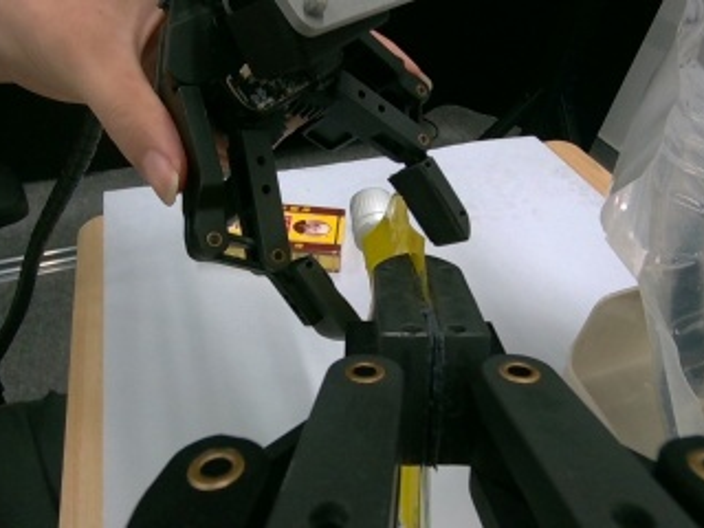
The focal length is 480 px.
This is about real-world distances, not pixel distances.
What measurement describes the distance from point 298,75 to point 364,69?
0.04 meters

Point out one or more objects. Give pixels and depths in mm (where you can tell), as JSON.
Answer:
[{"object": "clear plastic bag", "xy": [687, 243]}, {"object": "pouch", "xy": [394, 247], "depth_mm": 121}]

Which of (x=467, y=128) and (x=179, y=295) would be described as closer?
(x=179, y=295)

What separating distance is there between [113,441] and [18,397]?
869mm

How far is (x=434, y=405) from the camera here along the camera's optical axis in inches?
3.20

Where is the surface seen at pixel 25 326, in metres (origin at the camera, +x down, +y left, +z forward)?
(0.142, 0.737, 1.098)

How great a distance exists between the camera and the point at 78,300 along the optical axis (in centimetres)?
38.5

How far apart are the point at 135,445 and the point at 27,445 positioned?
5.02 inches

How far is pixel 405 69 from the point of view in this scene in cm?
20.1

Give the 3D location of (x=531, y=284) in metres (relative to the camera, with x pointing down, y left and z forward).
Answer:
(0.018, -0.157, 0.410)

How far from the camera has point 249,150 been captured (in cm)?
16.8

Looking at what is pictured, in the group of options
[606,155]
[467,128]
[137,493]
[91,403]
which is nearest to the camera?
[137,493]

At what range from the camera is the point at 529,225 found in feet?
1.53

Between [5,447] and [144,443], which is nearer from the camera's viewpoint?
[144,443]

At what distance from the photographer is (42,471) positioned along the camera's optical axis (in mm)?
347

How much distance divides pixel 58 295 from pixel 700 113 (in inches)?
51.31

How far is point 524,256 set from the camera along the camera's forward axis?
0.44 metres

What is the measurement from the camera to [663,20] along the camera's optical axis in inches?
52.09
